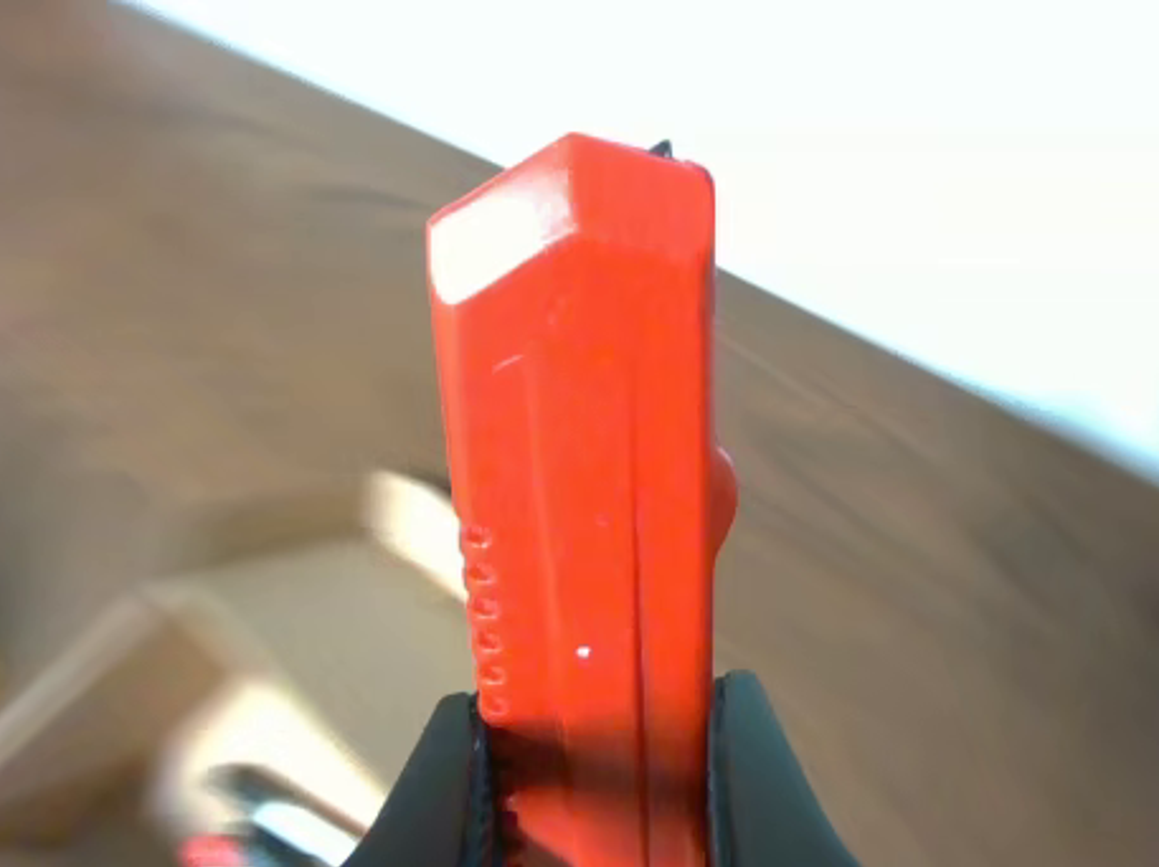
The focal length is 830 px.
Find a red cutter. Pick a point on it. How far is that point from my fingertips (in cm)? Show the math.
Where the fingertips would meet: pixel (604, 754), depth ≈ 9.5 cm
Red cutter: pixel (571, 252), depth ≈ 7.2 cm
Forward = object depth - fingertip depth = 7.2 - 9.5 = -2.3 cm
Right of the fingertips ≈ -0.3 cm
Down from the fingertips ≈ -5.2 cm
Straight-line distance = sqrt(forward^2 + right^2 + down^2) = sqrt((-2.3)^2 + (-0.3)^2 + (-5.2)^2) = 5.7 cm
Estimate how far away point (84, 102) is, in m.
0.747
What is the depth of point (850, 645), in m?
0.443
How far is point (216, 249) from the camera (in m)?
0.635
